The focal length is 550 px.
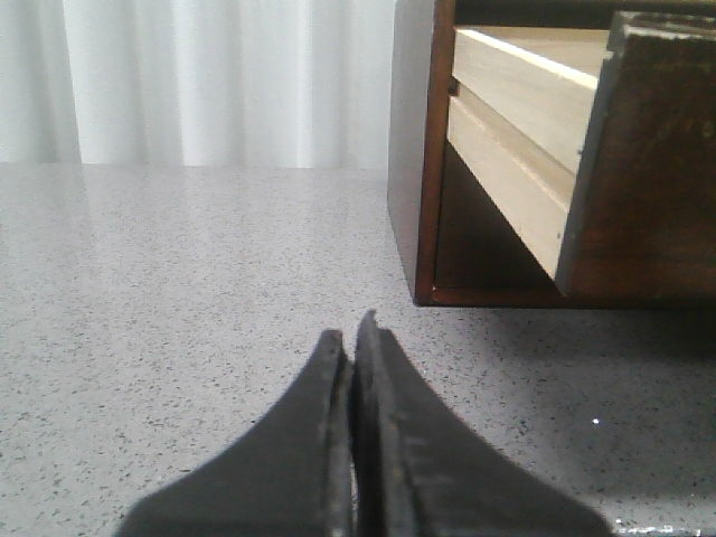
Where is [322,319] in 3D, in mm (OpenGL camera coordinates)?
(-23, -48, -351)

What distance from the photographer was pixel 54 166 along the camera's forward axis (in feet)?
2.450

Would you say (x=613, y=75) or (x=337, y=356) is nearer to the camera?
(x=337, y=356)

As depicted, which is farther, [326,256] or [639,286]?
[326,256]

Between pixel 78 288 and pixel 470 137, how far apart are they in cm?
28.9

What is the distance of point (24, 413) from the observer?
259mm

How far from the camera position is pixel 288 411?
79mm

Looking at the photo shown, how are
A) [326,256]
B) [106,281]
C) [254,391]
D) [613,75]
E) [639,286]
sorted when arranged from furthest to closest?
[326,256]
[106,281]
[254,391]
[639,286]
[613,75]

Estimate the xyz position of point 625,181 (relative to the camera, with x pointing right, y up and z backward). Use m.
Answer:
(0.073, 0.017, -0.152)

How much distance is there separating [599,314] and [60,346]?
332 millimetres

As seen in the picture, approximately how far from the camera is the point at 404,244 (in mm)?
427

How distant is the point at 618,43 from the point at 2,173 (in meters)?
0.763

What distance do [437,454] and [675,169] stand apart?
123 mm

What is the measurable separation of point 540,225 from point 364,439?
0.397ft

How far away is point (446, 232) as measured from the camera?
35.2 cm

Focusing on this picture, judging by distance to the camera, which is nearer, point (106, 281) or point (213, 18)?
point (106, 281)

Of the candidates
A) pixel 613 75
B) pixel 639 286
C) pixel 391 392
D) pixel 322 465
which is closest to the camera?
pixel 322 465

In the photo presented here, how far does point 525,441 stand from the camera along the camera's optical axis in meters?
0.247

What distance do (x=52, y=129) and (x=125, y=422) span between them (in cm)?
62.3

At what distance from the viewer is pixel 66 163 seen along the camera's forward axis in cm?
75.8

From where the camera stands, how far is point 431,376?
0.293 metres

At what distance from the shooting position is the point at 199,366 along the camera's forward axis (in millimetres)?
298

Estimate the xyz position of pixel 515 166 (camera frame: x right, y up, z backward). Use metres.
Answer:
(0.061, 0.030, -0.213)
